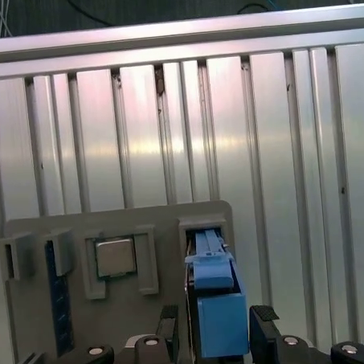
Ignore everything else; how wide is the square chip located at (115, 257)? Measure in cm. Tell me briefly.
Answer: My estimate is 3.2 cm.
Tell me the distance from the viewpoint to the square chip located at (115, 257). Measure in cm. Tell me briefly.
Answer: 27.8 cm.
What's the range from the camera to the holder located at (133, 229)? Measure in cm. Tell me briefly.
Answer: Looks like 28.1 cm.
